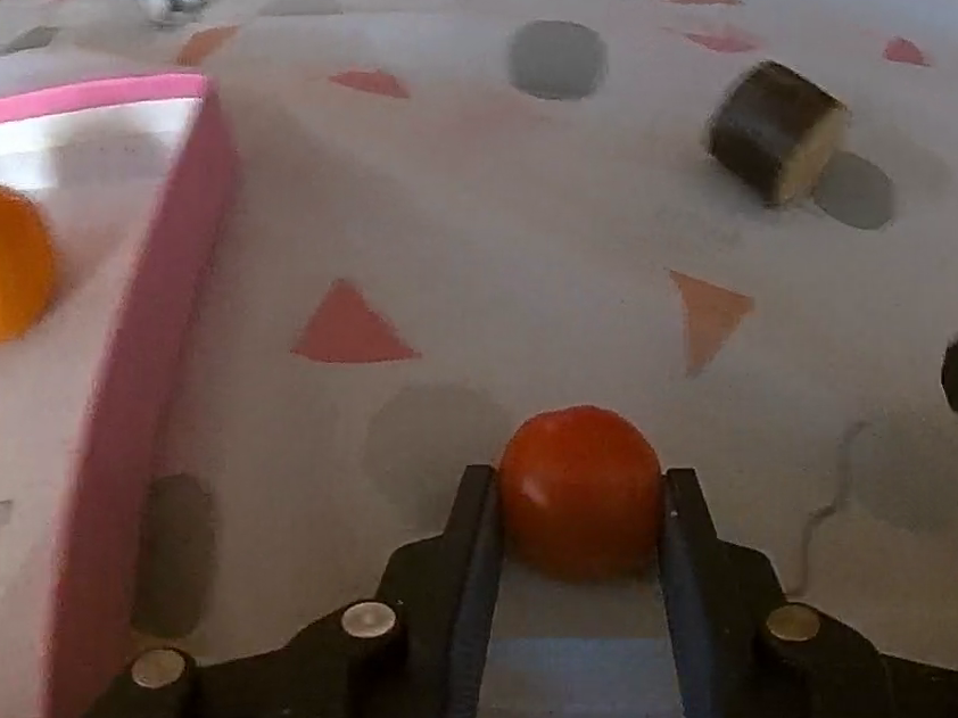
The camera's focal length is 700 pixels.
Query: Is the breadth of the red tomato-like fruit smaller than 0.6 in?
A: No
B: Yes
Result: A
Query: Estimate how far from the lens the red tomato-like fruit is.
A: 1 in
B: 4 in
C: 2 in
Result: B
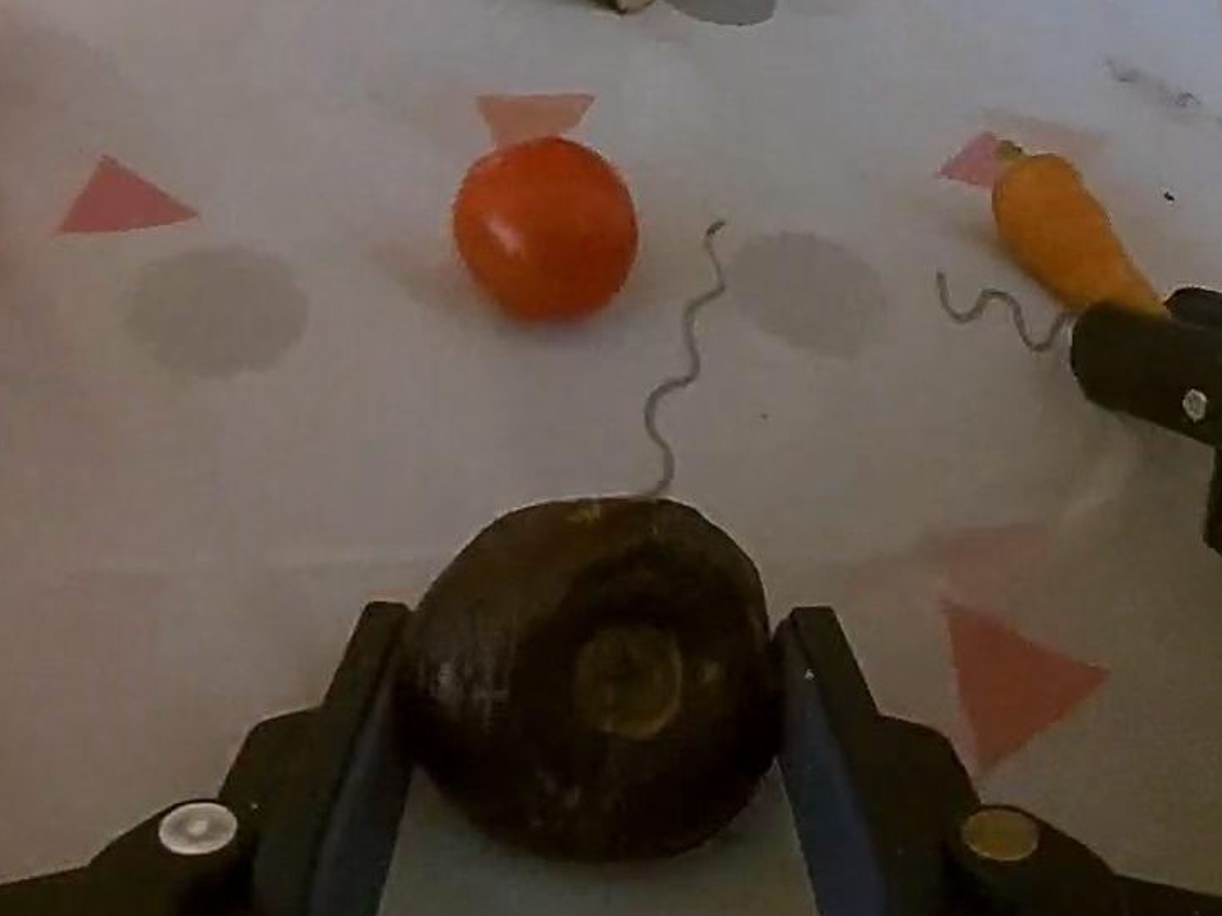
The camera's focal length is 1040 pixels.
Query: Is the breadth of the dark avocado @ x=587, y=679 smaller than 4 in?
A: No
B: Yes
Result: B
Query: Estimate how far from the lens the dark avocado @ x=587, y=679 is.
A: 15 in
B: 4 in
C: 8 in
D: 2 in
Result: B
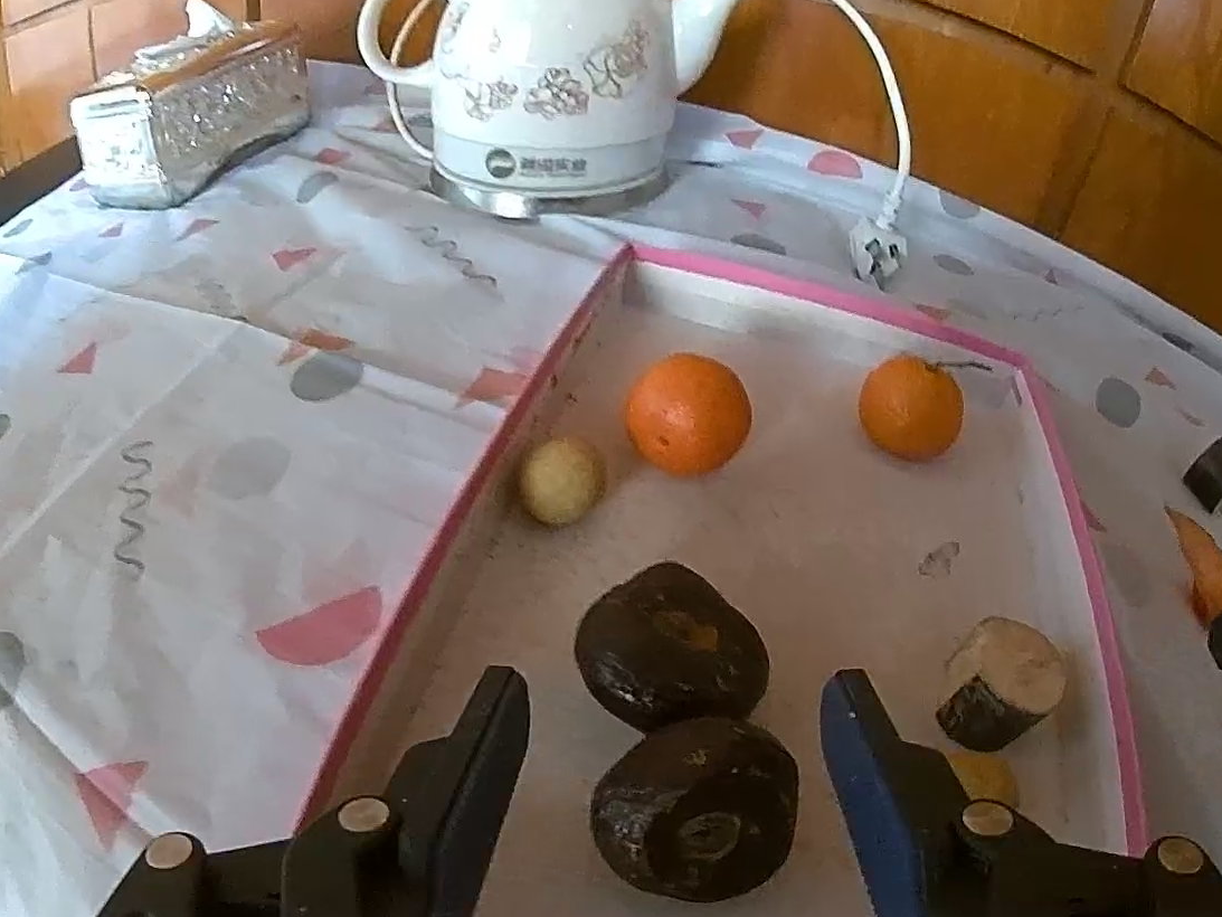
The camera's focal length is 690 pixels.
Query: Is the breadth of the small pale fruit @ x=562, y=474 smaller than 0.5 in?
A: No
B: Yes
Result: A
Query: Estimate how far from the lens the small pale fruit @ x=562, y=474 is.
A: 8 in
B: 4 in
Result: A
